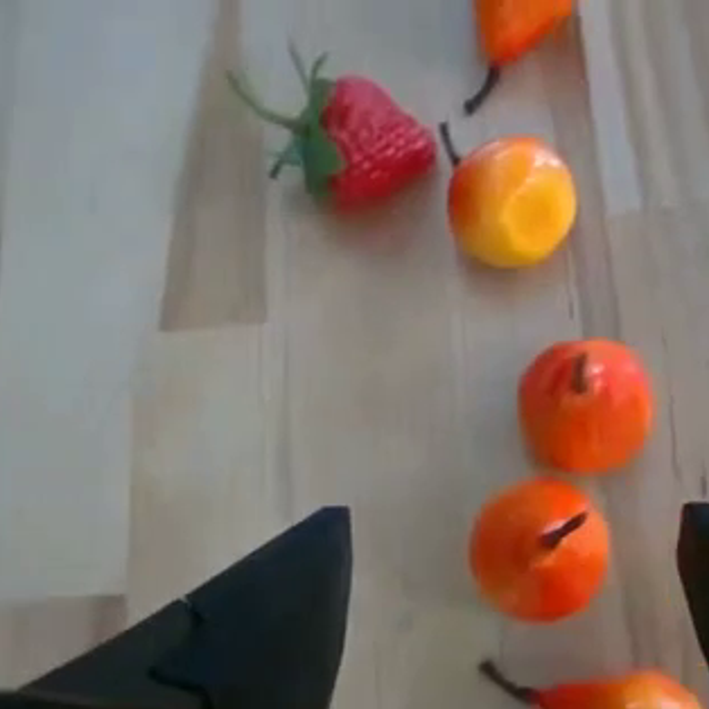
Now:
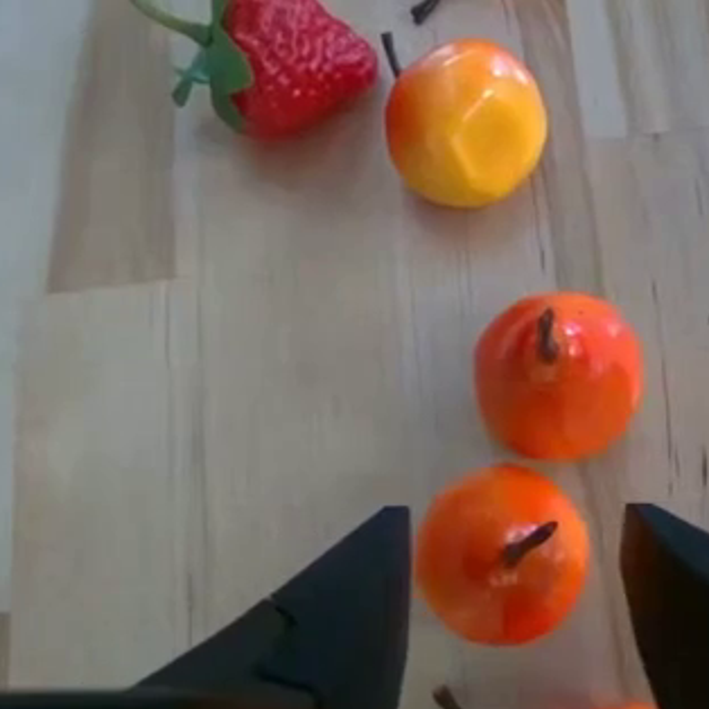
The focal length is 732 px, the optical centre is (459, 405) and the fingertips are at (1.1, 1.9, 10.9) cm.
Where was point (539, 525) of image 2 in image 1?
[570, 525]
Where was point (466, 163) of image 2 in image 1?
[512, 234]
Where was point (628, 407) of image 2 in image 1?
[643, 432]
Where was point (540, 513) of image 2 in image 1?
[571, 516]
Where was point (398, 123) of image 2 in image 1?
[458, 201]
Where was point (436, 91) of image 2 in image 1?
[490, 178]
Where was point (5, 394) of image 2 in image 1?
[123, 413]
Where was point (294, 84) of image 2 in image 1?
[374, 168]
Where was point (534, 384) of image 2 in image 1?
[567, 412]
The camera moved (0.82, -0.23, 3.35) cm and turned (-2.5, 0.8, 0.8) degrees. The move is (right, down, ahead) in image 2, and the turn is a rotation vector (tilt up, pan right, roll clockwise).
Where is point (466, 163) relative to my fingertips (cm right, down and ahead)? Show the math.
In image 1: (512, 234)
Lens distortion: small
Corrected for the turn = (512, 234) rotated by (2.5, -0.8, -0.8) degrees = (500, 199)
Parallax in y = 199 - 163 = 36 px
Pixels from centre = 199 - 405 = -206 px
Depth = (focal length × move down - pixels from centre × move ahead) / parallax = (732 × (-0.23) - (-206) × 3.35) / 36 = (-168.36 - (-690.1)) / 36 = 521.74 / 36 = 14.5 cm
Right of the camera = (x - centre x) × depth / focal length = (466 - 459) × 14.5 / 732 = 0.1 cm
Down from the camera = (y - centre y) × depth / focal length = (163 - 405) × 14.5 / 732 = -4.8 cm
Offset = (right, down, depth) - fingertips = (0.1, -4.8, 14.5) - (1.1, 1.9, 10.9) = (-1.0, -6.7, 3.6) cm
Between the fingers? no
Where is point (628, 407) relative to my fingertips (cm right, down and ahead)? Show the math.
In image 1: (643, 432)
Lens distortion: small
Corrected for the turn = (643, 432) rotated by (2.5, -0.8, -0.8) degrees = (632, 398)
Parallax in y = 398 - 407 = -9 px, too small to triangulate
Depth by eye ≈ 13.6 cm
Right of the camera = (x - centre x) × depth / focal length = (628 - 459) × 13.6 / 732 = 3.1 cm
Down from the camera = (y - centre y) × depth / focal length = (407 - 405) × 13.6 / 732 = 0.0 cm
Offset = (right, down, depth) - fingertips = (3.1, 0.0, 13.6) - (1.1, 1.9, 10.9) = (2.0, -1.9, 2.7) cm
Between the fingers? no
